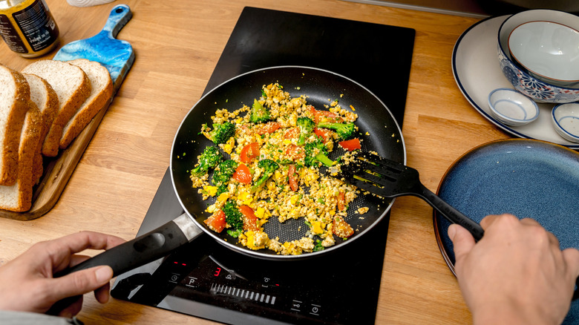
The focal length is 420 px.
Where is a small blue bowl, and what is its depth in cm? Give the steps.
Location: (512, 107)
Endpoints: (488, 98), (538, 116)
Size in pixels = √((538 - 488)² + (116 - 98)²) = 53 px
Physical size ≈ 6.6 cm
Distance = focal length · physical size / size in pixels = 420 · 6.6 / 53 = 52.3 cm
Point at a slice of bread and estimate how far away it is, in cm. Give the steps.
Location: (46, 113)
Endpoints: (37, 182), (43, 79)
Size in pixels = √((43 - 37)² + (182 - 79)²) = 103 px
Physical size ≈ 12.8 cm
Distance = focal length · physical size / size in pixels = 420 · 12.8 / 103 = 52.2 cm
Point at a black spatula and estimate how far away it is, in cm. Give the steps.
Location: (401, 185)
Endpoints: (343, 165), (482, 230)
Size in pixels = √((482 - 343)² + (230 - 165)²) = 153 px
Physical size ≈ 16.5 cm
Distance = focal length · physical size / size in pixels = 420 · 16.5 / 153 = 45.3 cm
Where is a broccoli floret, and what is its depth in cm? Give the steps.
Location: (340, 129)
Endpoints: (318, 124), (353, 132)
Size in pixels = √((353 - 318)² + (132 - 124)²) = 36 px
Physical size ≈ 4.6 cm
Distance = focal length · physical size / size in pixels = 420 · 4.6 / 36 = 53.7 cm
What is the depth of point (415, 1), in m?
0.662
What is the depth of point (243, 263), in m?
0.449
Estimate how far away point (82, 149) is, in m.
0.533
